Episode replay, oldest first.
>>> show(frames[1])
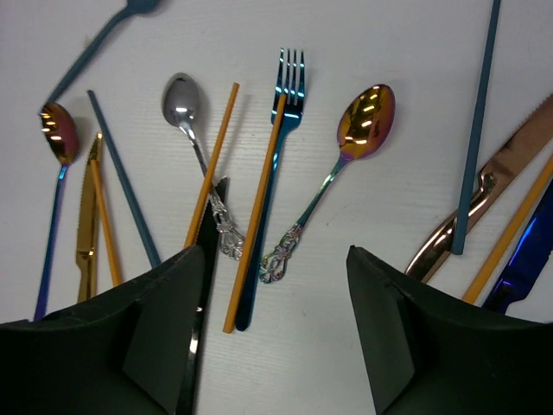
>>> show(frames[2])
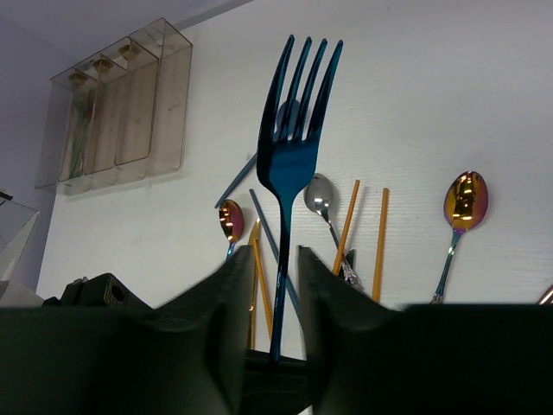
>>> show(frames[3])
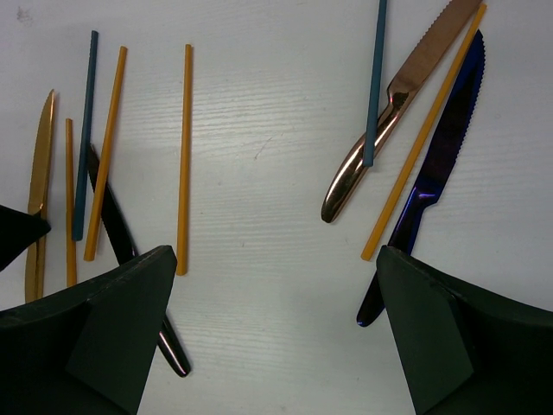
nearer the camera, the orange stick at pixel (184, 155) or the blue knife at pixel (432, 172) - the blue knife
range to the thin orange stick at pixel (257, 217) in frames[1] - 0.258 meters
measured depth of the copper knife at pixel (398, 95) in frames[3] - 0.233 meters
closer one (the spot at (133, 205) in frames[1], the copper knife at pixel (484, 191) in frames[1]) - the copper knife at pixel (484, 191) in frames[1]
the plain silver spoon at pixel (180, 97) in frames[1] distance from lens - 0.270 meters
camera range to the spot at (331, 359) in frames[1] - 0.246 meters
